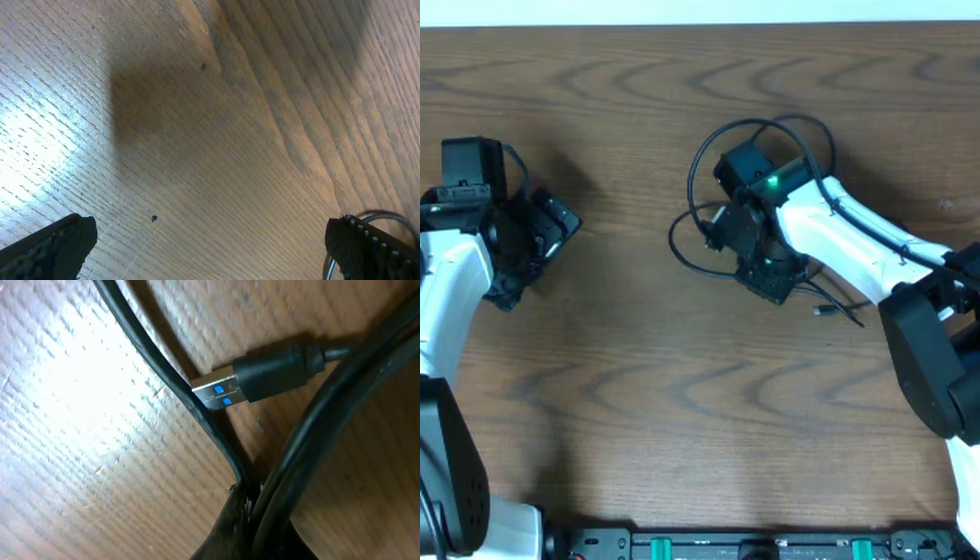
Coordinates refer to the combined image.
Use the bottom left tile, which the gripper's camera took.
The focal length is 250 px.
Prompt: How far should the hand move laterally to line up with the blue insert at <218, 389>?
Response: left by 0.8 cm

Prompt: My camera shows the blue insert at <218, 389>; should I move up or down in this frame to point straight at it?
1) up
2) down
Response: 1

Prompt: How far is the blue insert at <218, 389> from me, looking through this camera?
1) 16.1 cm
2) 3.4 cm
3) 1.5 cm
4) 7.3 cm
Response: 4

